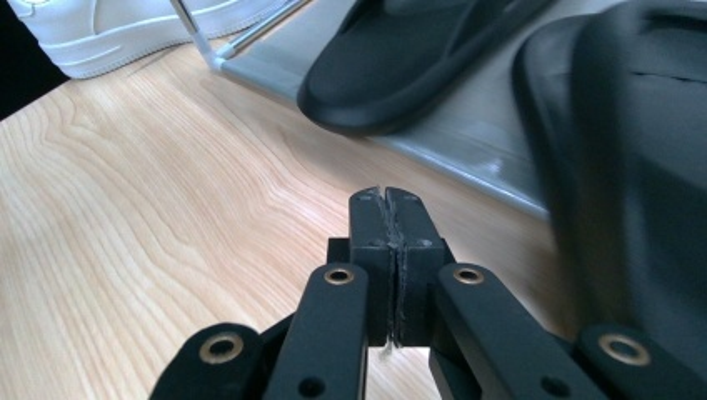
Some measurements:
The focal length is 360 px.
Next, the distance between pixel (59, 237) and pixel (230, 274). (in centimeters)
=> 14.1 centimeters
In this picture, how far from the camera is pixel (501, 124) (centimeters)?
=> 20.8 centimeters
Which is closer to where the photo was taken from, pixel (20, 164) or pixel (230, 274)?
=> pixel (230, 274)
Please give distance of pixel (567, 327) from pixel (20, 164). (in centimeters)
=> 41.2 centimeters
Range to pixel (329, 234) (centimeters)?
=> 19.6 centimeters
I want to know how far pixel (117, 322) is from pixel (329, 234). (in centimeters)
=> 12.3 centimeters
